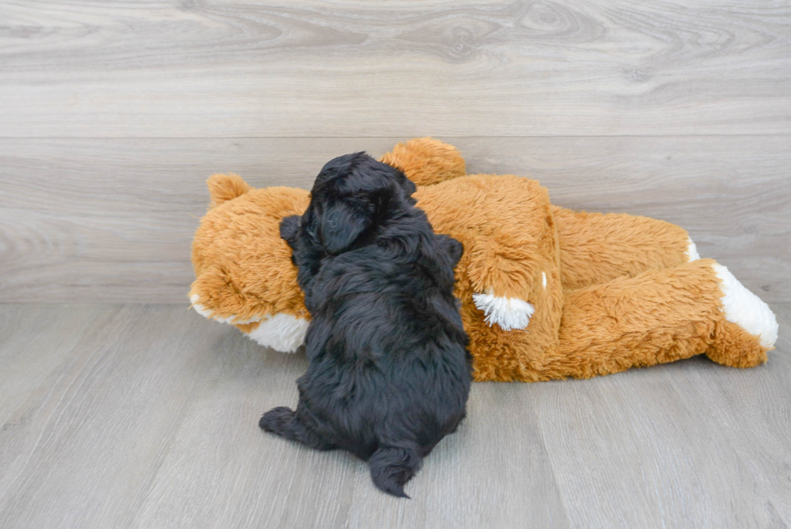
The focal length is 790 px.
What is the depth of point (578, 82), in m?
0.821
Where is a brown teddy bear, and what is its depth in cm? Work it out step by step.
Position in the image: (500, 275)
Opposite edges: (198, 235), (771, 312)
Size in pixels = sqrt((771 - 198)**2 + (312 - 235)**2) = 578 px
Physical size ~ 55.0 cm
Distance = focal length * physical size / size in pixels = 790 * 55.0 / 578 = 75.2 cm
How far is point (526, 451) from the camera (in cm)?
66.7
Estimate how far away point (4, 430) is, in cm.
71.5
